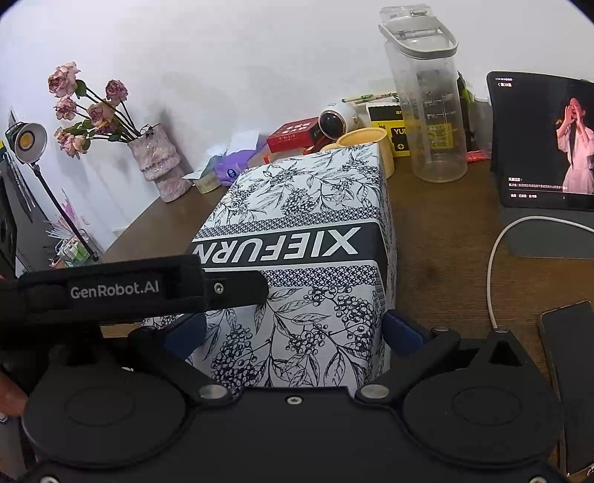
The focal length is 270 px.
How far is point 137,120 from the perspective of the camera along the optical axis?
27.23 inches

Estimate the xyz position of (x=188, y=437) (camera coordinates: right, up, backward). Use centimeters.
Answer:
(-1.9, -3.7, -3.9)

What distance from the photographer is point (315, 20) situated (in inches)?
16.93

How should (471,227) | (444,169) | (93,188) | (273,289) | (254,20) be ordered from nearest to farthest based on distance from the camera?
(273,289) → (471,227) → (444,169) → (254,20) → (93,188)

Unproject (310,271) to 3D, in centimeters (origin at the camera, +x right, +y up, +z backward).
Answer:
(1.0, -1.5, -13.2)

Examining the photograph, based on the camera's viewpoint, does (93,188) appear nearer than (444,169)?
No

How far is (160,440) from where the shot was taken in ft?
0.120

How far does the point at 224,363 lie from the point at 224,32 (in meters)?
0.646

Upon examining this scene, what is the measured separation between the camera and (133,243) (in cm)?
55.0

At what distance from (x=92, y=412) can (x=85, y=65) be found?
104.1cm

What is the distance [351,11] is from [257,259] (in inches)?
21.54

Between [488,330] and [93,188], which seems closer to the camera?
[488,330]

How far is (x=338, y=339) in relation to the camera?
0.101 meters

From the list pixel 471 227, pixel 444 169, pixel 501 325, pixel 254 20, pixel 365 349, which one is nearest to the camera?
pixel 365 349

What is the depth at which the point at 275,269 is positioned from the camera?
0.460ft

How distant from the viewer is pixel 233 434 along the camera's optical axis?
42mm

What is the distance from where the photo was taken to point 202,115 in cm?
63.8

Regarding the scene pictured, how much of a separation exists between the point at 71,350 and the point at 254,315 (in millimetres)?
80

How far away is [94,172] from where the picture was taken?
2.869 ft

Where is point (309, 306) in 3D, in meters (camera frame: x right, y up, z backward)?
(0.008, -0.028, -0.117)

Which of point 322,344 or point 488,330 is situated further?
point 488,330

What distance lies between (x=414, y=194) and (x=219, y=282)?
0.930 ft

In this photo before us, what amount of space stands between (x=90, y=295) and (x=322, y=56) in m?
0.585
